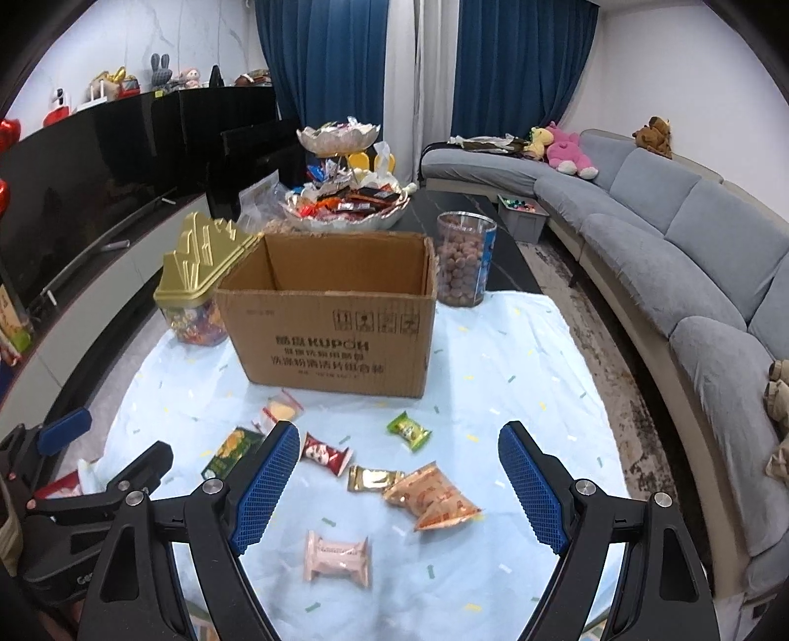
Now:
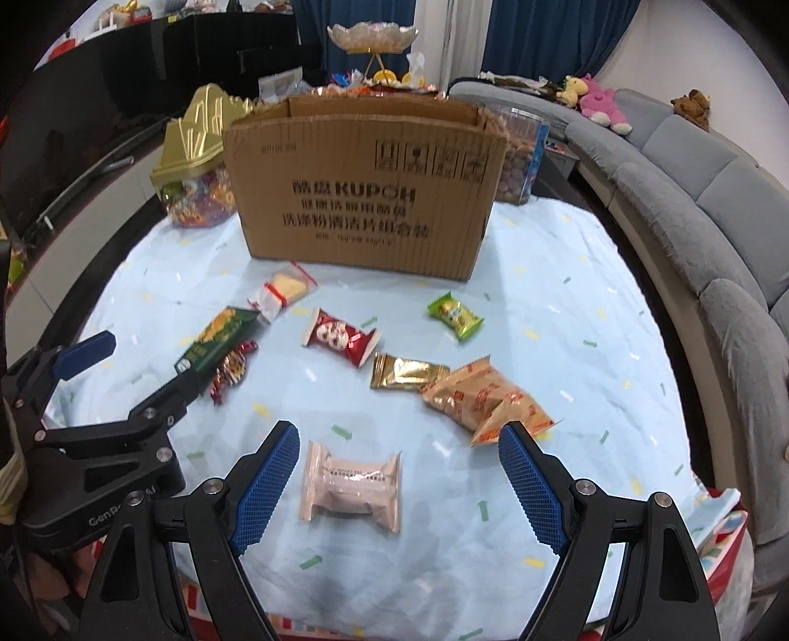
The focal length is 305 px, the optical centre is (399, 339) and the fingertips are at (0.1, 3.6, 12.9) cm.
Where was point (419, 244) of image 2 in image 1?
[378, 377]
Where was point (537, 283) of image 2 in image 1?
[482, 388]
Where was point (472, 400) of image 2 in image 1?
[415, 499]
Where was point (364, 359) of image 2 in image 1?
[341, 470]
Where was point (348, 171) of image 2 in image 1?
[315, 330]
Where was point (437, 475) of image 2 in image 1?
[396, 549]
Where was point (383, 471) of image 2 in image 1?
[356, 548]
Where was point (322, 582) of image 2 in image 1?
[320, 620]
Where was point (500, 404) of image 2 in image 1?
[433, 503]
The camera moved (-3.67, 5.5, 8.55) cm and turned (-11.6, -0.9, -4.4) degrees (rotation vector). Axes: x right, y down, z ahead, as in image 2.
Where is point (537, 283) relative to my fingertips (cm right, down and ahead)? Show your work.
In image 1: (482, 388)
Lens distortion: too large to triangulate
Estimated depth ≈ 30.1 cm
Right of the camera ≈ 14.9 cm
Down from the camera ≈ -6.0 cm
Offset = (right, down, depth) − fingertips = (14.9, -6.0, 30.1) − (0.1, 3.6, 12.9) = (14.8, -9.6, 17.2) cm
Between the fingers? no
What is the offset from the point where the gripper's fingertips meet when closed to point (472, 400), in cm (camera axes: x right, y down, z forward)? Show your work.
In image 1: (415, 499)
Lens distortion: large, but it mostly cancels out here
With the camera's turn undone = (415, 499) rotated by (11.6, 0.9, 4.4) degrees = (409, 428)
Parallax in x = 409 − 472 = -63 px
Pixels from centre = 409 − 399 = 10 px
Depth = (focal length × move right − pixels from centre × move ahead) ÷ parallax = (305 × (-3.67) − 10 × 8.55) ÷ (-63) = (-1119.35 − 85.5) ÷ (-63) = -1204.85 ÷ (-63) = 19.1 cm
Right of the camera ≈ 4.8 cm
Down from the camera ≈ 4.0 cm
Offset = (right, down, depth) − fingertips = (4.8, 4.0, 19.1) − (0.1, 3.6, 12.9) = (4.7, 0.4, 6.2) cm
Between the fingers? no
